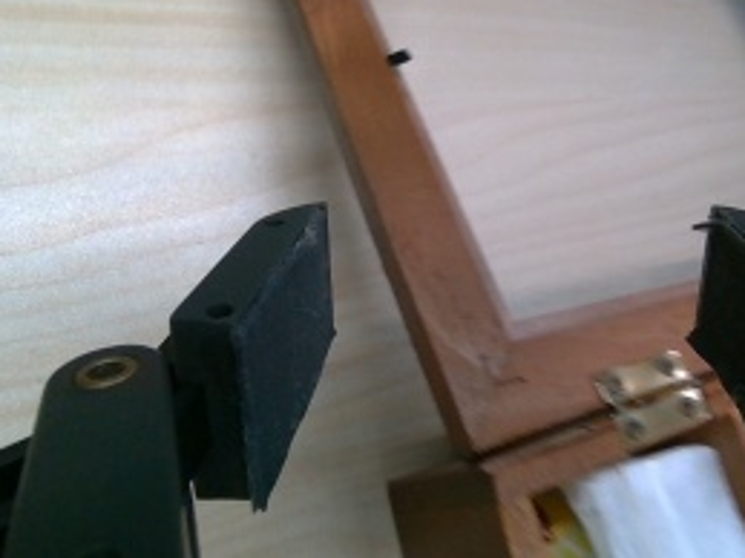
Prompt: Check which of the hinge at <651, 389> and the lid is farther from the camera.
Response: lid

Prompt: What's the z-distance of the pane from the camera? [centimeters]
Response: 25.1

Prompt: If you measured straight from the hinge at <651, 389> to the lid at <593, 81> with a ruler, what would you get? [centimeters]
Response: 14.5

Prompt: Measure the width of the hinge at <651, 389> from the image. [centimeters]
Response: 1.6

